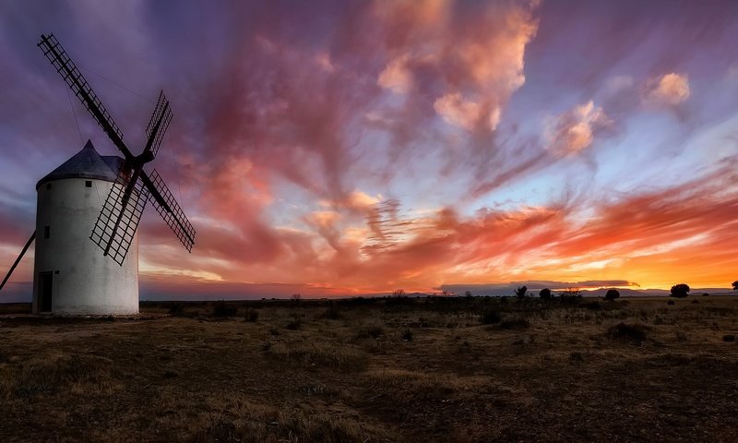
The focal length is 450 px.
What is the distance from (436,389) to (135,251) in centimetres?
2689

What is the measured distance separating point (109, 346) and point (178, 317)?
12462mm

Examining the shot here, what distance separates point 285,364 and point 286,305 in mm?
51027

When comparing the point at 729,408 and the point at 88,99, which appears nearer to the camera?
the point at 729,408

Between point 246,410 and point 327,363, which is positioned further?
point 327,363

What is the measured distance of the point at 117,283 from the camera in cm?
3044

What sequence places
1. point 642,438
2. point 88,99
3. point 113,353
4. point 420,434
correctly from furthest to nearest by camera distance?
1. point 88,99
2. point 113,353
3. point 420,434
4. point 642,438

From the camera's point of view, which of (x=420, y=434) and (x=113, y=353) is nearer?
(x=420, y=434)

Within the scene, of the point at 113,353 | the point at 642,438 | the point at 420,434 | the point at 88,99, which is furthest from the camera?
the point at 88,99

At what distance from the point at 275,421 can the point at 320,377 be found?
561 centimetres

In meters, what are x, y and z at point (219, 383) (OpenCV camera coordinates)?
(-4.94, 5.33, 14.90)

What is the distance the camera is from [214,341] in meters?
21.2

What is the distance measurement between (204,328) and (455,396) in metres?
16.7

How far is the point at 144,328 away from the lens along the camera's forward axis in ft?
76.1

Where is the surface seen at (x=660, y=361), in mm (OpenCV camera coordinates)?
(9701, 4659, 15078)

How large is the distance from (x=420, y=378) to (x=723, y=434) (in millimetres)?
8026

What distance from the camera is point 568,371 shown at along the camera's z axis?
14.8 meters

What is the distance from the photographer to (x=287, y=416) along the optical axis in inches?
441

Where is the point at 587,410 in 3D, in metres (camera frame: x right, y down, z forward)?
(5.22, 4.52, 10.83)

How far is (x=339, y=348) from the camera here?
811 inches

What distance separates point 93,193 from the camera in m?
30.0

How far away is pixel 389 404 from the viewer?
13016 millimetres

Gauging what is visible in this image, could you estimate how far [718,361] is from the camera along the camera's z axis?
14.3 metres
